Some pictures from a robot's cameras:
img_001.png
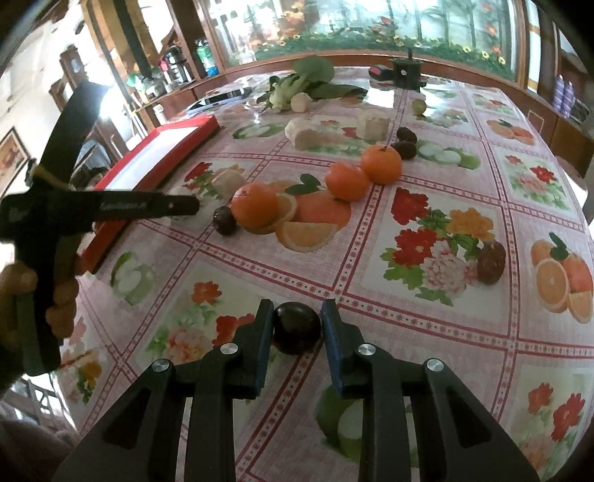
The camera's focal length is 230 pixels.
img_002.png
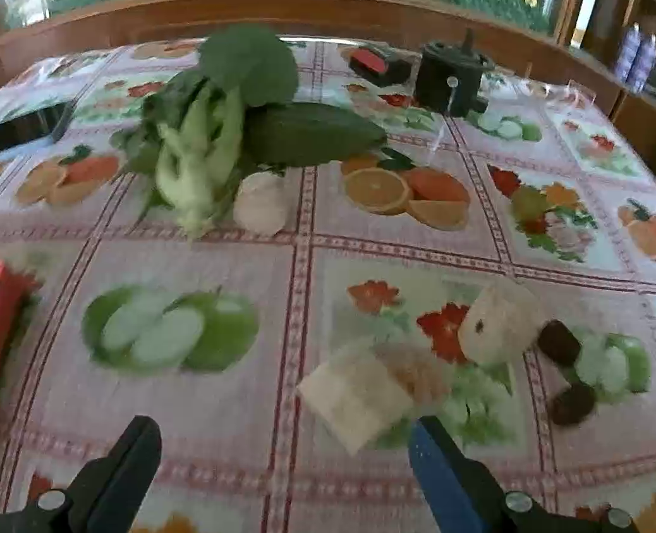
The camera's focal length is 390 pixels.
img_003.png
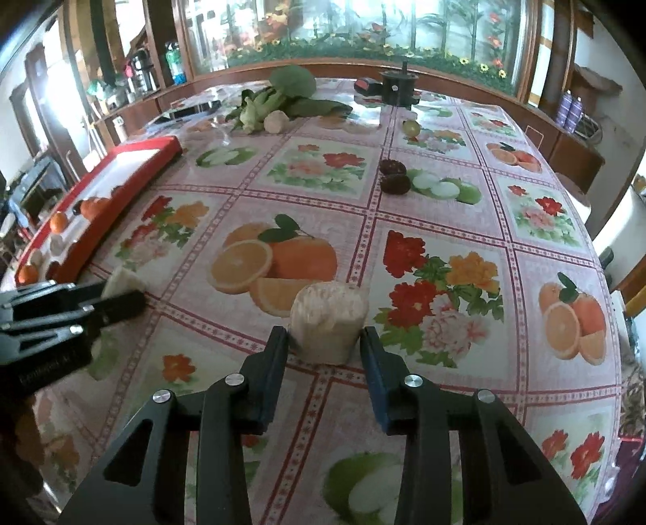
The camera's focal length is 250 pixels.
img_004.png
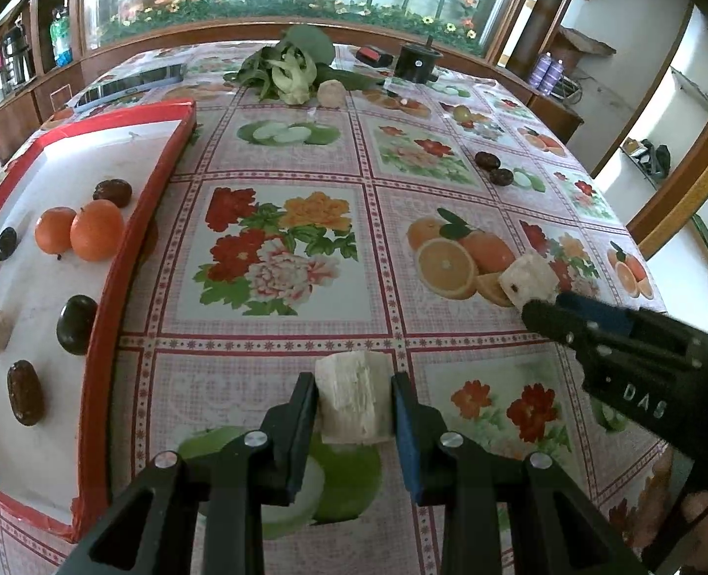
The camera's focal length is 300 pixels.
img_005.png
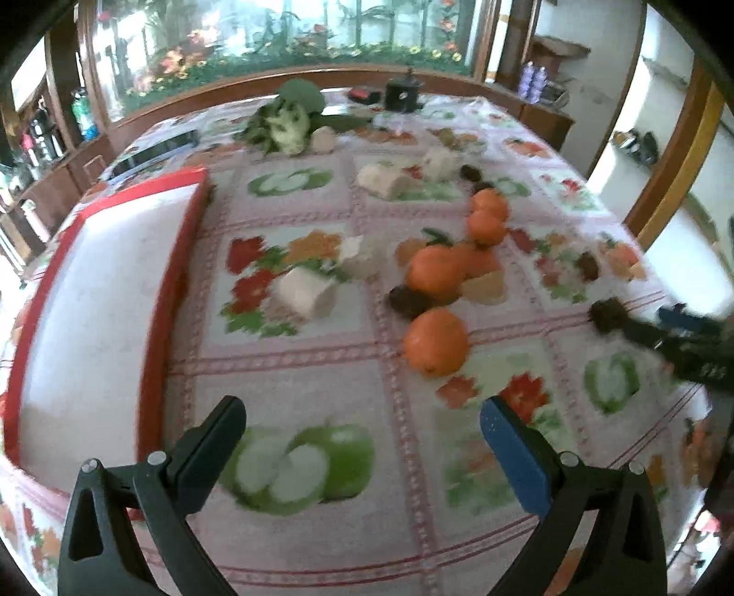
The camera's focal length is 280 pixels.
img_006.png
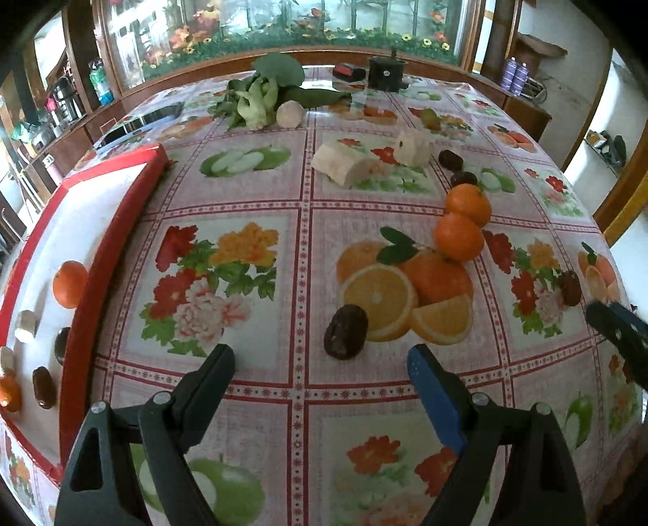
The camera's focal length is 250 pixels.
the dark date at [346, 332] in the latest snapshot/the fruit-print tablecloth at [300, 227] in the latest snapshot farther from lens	the fruit-print tablecloth
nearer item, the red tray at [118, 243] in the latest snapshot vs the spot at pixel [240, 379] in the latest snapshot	the spot at pixel [240, 379] in the latest snapshot
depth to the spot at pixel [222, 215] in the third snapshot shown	19.8 cm
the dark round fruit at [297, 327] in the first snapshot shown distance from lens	10.7 cm
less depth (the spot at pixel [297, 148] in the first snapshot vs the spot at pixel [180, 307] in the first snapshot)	the spot at pixel [180, 307] in the first snapshot
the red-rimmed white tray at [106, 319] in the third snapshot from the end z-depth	9.5 cm
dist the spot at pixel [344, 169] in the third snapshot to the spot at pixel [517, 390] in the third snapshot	23.2 cm
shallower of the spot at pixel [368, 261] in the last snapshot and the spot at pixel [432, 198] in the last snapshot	the spot at pixel [368, 261] in the last snapshot
